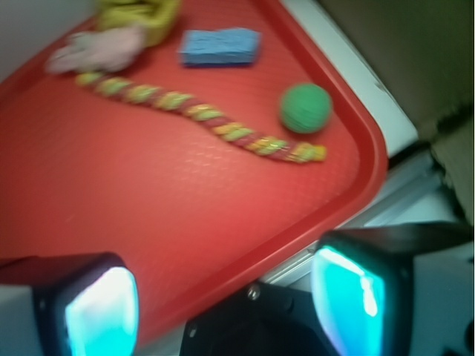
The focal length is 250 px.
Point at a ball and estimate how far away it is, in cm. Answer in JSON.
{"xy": [306, 108], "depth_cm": 18.9}
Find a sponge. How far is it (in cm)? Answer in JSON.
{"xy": [220, 47], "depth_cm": 22.1}
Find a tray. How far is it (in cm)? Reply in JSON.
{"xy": [185, 214], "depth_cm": 21.9}
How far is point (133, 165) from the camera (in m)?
0.229
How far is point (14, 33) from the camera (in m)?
0.231
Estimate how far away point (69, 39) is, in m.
0.243
